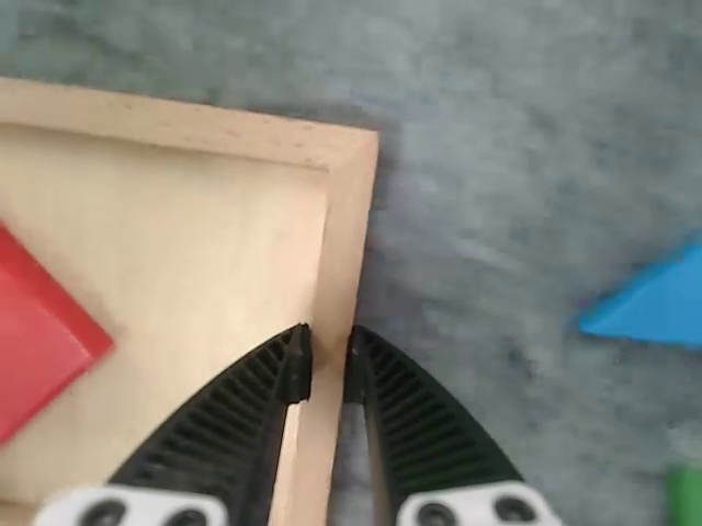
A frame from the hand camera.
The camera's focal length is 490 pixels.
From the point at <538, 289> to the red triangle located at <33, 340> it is 127 millimetres.
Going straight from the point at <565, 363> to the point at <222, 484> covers 95 millimetres.
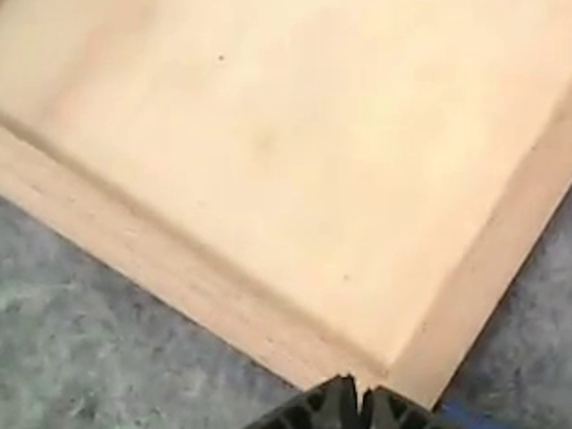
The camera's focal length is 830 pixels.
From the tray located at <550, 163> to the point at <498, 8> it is 35 millimetres.
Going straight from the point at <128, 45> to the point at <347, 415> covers 89 millimetres.
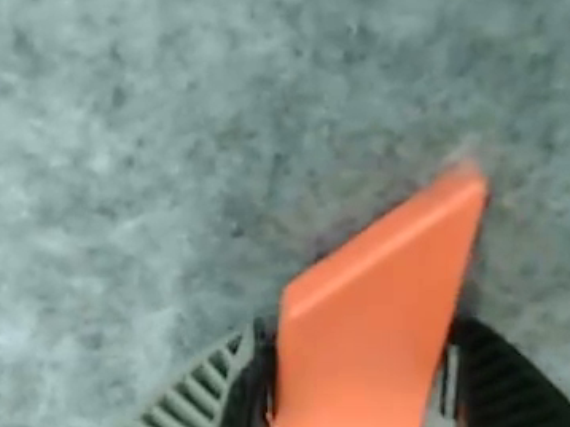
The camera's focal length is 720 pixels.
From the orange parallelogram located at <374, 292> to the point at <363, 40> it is 36 millimetres.
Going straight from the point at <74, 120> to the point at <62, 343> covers 37 millimetres.
